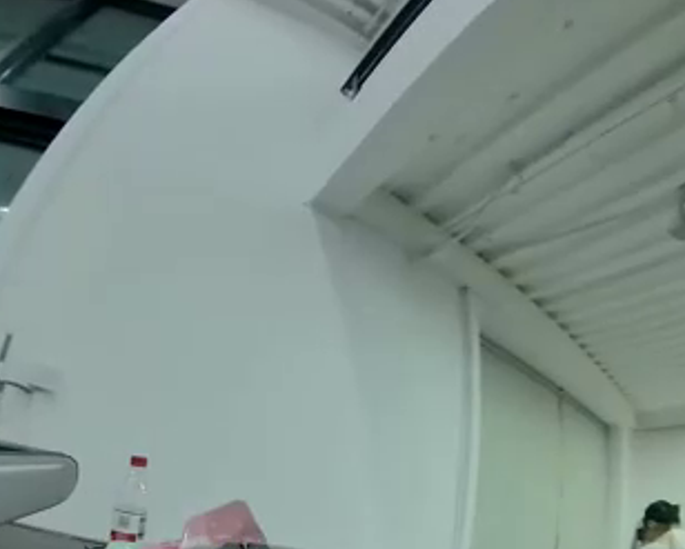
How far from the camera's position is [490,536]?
1.80 meters

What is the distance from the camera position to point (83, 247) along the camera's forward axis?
97.9cm

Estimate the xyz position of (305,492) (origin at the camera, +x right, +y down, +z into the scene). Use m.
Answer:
(-0.101, 0.778, 1.038)

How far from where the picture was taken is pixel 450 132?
5.516 feet

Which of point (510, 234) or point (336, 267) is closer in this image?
point (336, 267)

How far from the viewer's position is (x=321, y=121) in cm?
218.4

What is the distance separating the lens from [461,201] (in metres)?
2.01

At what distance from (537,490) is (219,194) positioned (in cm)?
314.3

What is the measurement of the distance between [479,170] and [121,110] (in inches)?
68.91

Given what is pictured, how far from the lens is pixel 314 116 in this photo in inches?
85.46

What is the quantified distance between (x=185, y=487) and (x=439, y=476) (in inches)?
49.31

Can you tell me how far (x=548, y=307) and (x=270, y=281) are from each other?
2.39 m

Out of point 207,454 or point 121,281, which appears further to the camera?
point 121,281

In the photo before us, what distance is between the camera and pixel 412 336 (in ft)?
5.81

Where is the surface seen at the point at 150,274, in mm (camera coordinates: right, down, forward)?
(-668, -32, 1079)

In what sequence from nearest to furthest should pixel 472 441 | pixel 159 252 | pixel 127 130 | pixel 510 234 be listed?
pixel 159 252 → pixel 127 130 → pixel 472 441 → pixel 510 234

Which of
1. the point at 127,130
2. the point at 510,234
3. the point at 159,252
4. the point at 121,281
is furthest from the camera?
the point at 510,234

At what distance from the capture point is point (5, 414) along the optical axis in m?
0.59

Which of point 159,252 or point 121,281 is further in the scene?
point 159,252

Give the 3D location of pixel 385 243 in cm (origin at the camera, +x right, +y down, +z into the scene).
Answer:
(24.0, -17.4, 197.1)

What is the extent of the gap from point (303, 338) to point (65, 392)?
0.90 meters

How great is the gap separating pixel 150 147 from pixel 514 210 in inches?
74.91

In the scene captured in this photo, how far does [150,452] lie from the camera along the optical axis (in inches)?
31.37
